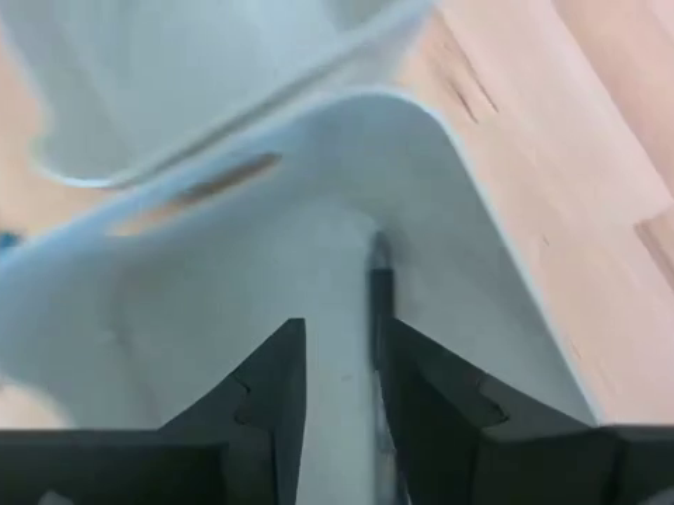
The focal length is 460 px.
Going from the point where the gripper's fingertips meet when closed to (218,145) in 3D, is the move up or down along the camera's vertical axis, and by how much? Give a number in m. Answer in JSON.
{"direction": "up", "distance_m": 0.047}

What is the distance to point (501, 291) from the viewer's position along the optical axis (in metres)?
0.196

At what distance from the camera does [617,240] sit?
7.92 inches

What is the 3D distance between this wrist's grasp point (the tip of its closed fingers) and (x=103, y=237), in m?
0.077

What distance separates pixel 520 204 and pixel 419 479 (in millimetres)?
149

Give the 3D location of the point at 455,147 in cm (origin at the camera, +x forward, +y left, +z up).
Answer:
(11.9, -3.0, 2.7)

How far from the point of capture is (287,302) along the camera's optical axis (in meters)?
0.192

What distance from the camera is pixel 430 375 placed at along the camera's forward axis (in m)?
0.076

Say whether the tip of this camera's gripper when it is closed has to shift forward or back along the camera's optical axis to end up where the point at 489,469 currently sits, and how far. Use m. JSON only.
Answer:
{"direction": "back", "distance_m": 0.053}

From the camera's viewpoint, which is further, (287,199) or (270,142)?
(287,199)

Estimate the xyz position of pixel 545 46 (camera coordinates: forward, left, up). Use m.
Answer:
(0.205, -0.090, 0.089)

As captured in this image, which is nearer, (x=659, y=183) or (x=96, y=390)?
(x=96, y=390)

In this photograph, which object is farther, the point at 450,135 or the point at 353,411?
the point at 353,411

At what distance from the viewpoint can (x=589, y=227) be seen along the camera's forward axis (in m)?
0.201

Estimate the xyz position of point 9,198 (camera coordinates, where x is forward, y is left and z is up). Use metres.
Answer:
(0.195, 0.151, 0.025)

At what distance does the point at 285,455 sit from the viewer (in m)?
0.069

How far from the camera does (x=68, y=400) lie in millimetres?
139

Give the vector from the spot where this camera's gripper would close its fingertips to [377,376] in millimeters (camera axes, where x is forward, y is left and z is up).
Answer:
(82, -15, -32)

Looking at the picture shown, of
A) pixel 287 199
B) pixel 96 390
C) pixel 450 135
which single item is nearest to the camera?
pixel 450 135

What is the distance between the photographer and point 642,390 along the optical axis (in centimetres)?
19.8

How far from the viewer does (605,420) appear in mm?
196

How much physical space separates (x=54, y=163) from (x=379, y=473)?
6.48 inches

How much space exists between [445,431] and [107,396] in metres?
0.140

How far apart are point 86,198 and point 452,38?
17.8 centimetres

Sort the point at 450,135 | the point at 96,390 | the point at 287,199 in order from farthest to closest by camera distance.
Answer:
the point at 287,199
the point at 96,390
the point at 450,135

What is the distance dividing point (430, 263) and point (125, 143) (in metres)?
0.142

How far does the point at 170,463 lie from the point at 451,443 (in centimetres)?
4.5
